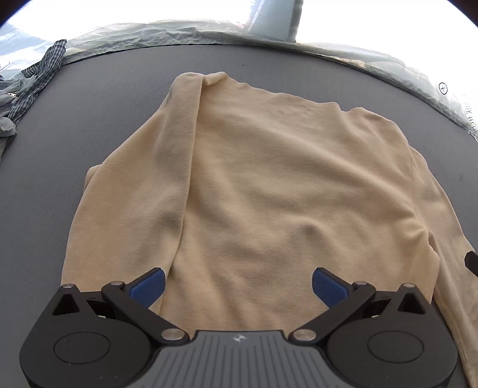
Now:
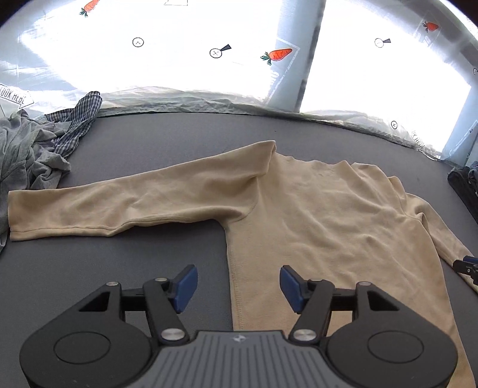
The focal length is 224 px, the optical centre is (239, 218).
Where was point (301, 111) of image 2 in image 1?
[298, 41]
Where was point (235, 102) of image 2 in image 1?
[203, 29]
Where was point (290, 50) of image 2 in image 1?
out of view
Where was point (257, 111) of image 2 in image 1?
[231, 39]
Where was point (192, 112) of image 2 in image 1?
[149, 47]
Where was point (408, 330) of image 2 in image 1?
on the gripper
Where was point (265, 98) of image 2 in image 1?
[246, 23]
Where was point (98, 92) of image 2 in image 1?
[62, 41]
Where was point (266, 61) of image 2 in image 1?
out of view
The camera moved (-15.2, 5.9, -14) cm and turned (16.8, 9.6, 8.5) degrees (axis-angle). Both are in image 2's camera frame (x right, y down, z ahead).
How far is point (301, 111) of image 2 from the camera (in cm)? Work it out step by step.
Same point in image 1: (298, 41)
Lens distortion: too large to triangulate
Depth by eye ≈ 51.7 cm
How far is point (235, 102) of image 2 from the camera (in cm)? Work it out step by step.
Same point in image 1: (203, 29)
Lens distortion: too large to triangulate
Depth by eye ≈ 49.8 cm
